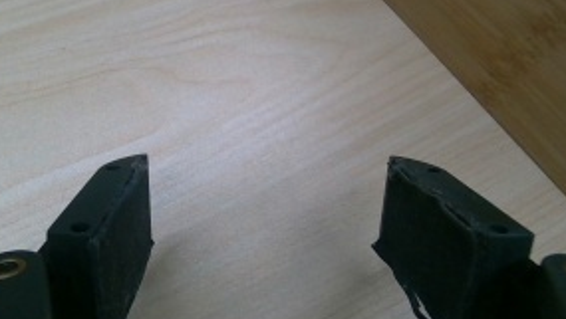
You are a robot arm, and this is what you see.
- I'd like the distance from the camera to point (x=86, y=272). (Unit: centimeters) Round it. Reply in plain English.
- I'd say 6 centimetres.
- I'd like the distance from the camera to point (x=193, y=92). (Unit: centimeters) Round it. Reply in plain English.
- I'd say 14 centimetres.
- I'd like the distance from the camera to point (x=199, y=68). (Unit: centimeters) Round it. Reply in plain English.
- I'd say 14 centimetres.
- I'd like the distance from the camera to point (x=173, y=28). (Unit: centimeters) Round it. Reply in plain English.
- I'd say 15 centimetres.
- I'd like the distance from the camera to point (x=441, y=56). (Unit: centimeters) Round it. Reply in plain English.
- I'd say 15 centimetres.
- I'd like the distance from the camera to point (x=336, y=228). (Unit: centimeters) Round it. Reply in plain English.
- I'd say 12 centimetres.
